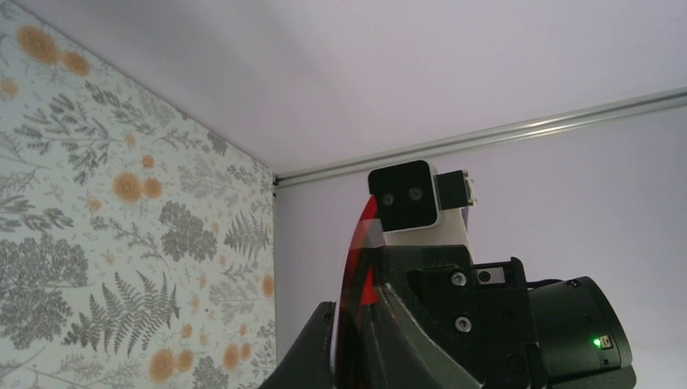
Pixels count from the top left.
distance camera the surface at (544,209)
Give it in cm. The surface at (544,209) sits about 70.1 centimetres away.
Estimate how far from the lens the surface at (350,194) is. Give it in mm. Estimated at 846 millimetres.
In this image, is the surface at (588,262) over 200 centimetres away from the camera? no
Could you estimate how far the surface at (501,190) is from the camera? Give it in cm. About 73.5 centimetres.
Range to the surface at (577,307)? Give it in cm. Estimated at 21.6 centimetres.
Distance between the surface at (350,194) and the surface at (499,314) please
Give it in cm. My estimate is 68.2 centimetres.
